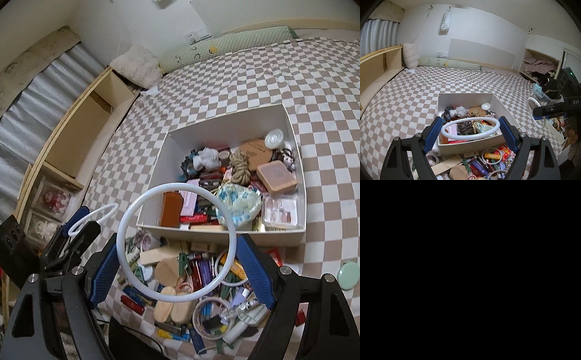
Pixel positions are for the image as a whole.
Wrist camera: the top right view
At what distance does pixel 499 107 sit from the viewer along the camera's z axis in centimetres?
42.4

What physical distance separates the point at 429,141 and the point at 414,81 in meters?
0.722

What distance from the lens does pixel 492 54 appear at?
123.0cm

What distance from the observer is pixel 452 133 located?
0.324 meters

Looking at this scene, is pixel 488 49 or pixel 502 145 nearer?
pixel 502 145

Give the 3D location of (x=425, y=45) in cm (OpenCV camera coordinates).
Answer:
(-62.4, -69.0, 92.4)

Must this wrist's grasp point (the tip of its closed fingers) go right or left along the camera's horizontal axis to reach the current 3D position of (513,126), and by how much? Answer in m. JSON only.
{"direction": "right", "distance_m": 0.051}

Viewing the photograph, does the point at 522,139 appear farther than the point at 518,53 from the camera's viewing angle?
No

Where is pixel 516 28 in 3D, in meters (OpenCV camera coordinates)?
(0.836, -1.180, 0.996)

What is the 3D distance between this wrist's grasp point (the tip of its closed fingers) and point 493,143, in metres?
0.222

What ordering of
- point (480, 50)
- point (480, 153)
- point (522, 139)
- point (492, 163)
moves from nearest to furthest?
point (522, 139)
point (492, 163)
point (480, 153)
point (480, 50)

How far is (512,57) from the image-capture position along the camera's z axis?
133.5cm

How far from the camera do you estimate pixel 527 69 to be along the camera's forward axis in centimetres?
131.5

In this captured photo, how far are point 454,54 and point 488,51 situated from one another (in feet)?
1.736

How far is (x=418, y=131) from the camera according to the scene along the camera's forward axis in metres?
0.303

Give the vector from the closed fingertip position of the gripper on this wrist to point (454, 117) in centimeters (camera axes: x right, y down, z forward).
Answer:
(-7.3, 7.1, 26.6)

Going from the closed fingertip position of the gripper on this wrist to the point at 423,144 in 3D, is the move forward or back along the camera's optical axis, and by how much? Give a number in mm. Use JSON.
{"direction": "back", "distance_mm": 68}

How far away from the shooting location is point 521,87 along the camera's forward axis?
3.217ft

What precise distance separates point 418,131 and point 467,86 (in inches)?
21.08

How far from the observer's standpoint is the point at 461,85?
2.396ft

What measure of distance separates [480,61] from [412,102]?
3.735 ft

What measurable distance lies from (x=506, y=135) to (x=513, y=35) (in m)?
1.649

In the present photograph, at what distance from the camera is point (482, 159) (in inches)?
9.66

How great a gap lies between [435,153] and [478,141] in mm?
148

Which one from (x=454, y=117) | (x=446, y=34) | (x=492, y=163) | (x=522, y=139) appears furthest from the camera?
(x=446, y=34)

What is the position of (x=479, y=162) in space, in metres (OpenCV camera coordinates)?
(0.037, 0.254, 0.246)
